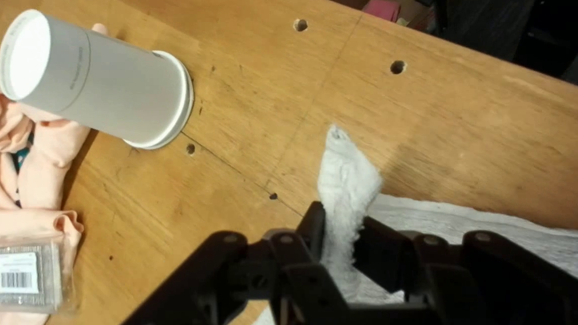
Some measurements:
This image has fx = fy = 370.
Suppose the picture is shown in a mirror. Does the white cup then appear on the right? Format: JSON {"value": "yes"}
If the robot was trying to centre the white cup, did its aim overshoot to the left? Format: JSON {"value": "no"}
